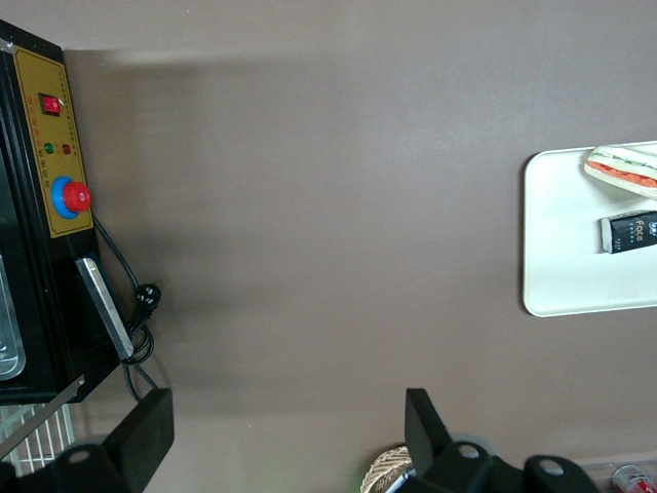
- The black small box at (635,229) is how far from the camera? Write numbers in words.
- Fifty-seven centimetres
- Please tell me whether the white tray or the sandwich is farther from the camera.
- The white tray
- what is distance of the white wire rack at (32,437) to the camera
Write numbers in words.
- Sixty-four centimetres
